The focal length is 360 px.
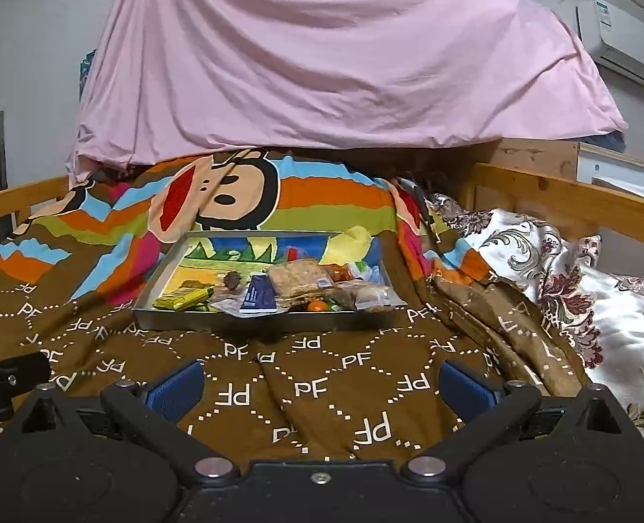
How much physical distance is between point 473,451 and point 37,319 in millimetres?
511

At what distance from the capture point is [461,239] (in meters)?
0.61

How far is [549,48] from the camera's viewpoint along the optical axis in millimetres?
681

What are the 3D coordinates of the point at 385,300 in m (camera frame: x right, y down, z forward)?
(0.069, 0.042, 0.390)

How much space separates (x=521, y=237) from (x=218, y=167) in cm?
66.2

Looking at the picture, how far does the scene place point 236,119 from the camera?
0.91 metres

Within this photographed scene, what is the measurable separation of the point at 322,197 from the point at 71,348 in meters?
0.57

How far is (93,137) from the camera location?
84.7 cm

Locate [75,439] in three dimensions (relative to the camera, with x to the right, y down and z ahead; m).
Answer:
(-0.049, 0.035, 0.053)

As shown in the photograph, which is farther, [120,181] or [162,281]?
[120,181]

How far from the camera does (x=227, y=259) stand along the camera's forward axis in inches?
25.38

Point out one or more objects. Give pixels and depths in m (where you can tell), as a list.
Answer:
- yellow packet (181,299)
- pink sheet (341,52): 0.810 m
- floral quilt (609,290): 0.295 m
- shallow metal tray (264,321): 0.447 m
- blue packet (259,295): 0.479 m
- striped monkey blanket (239,197): 0.763 m

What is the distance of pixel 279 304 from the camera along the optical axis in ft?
1.50

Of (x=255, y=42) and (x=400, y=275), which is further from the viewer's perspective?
(x=255, y=42)

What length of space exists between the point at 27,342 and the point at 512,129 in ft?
3.25

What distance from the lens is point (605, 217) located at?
1.336 feet

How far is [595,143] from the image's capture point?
655 millimetres

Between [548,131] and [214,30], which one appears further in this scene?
[214,30]
